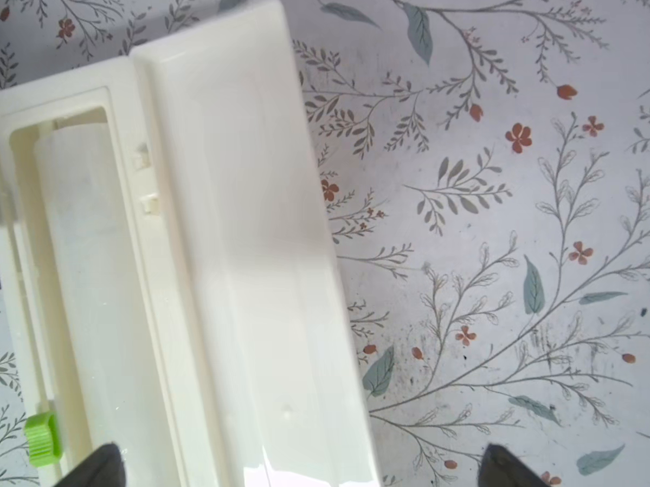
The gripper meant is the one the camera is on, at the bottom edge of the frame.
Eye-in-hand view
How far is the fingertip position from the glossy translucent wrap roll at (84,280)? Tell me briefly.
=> approx 15 cm
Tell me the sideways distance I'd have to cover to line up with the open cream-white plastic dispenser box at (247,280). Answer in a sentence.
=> I'd say 3 cm left.
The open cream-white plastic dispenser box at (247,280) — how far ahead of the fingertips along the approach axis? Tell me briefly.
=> The open cream-white plastic dispenser box at (247,280): 9 cm.
